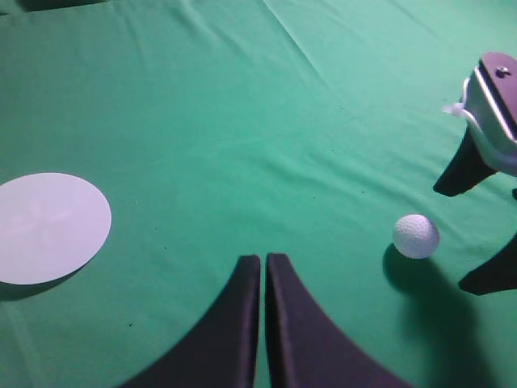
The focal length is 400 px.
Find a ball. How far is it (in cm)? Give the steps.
Location: (416, 235)
Edge pixels: (416, 214), (416, 259)
Size in pixels = 259 - 214 = 45 px
Physical size: about 3.9 cm
Distance from the camera = focal length * physical size / size in pixels = 400 * 3.9 / 45 = 34.7 cm
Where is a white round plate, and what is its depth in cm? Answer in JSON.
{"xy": [48, 225], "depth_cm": 36.4}
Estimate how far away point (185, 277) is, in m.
0.347
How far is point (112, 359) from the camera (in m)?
0.302
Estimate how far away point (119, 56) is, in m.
0.551
